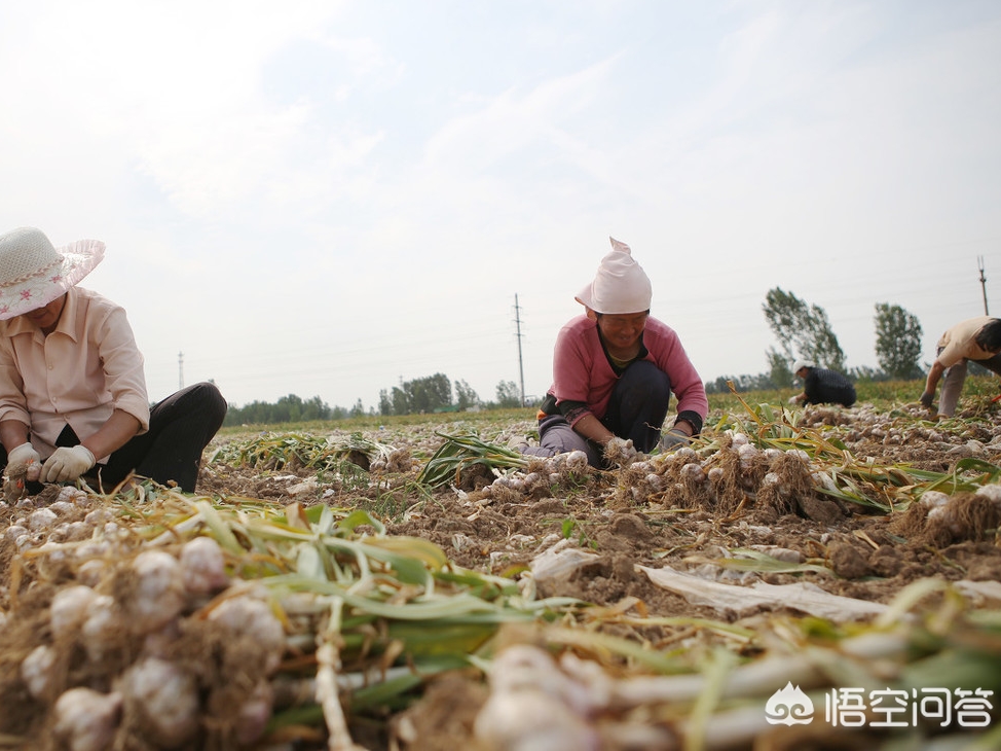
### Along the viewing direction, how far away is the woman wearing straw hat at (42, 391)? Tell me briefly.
Somewhere near 2.15 m.

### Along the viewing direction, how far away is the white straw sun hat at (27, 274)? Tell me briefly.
Somewhere near 2.00 m.

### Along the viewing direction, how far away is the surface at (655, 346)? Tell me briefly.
Somewhere near 2.58 m.

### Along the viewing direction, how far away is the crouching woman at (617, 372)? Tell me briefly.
Somewhere near 2.60 m.

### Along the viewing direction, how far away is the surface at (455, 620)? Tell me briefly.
Somewhere near 0.92 m.

